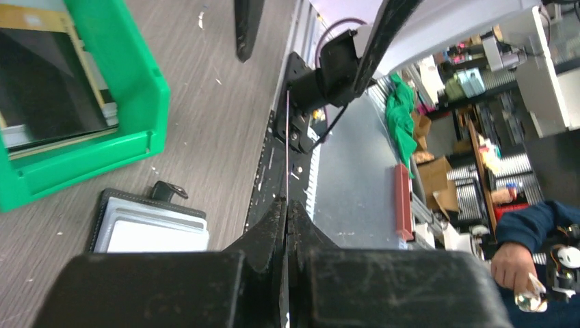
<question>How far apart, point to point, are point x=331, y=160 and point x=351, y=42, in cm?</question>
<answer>22.4 cm.</answer>
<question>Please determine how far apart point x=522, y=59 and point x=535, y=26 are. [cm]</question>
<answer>9.2 cm.</answer>
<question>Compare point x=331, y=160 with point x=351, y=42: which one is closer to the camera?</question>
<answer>Point x=351, y=42.</answer>
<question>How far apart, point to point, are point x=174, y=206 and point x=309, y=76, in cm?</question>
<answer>29.8 cm.</answer>
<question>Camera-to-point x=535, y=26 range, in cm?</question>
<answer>71.7 cm.</answer>
